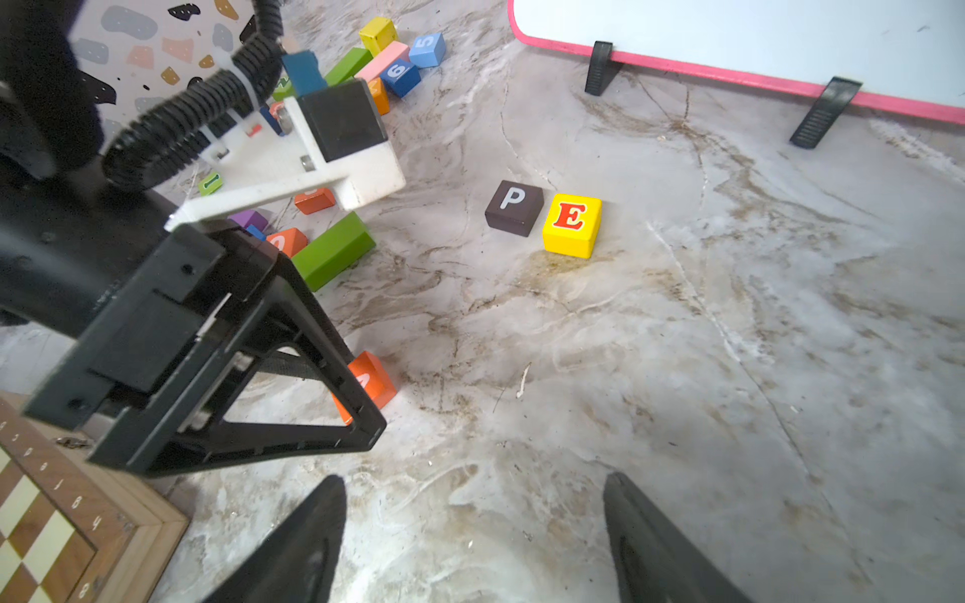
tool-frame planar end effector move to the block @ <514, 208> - Right by 2.3 cm / up by 3.9 cm
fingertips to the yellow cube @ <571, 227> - 14.7 cm
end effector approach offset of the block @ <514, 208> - 16.1 cm
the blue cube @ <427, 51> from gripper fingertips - 37.7 cm
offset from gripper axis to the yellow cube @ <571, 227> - Right by 5.4 cm / up by 3.5 cm
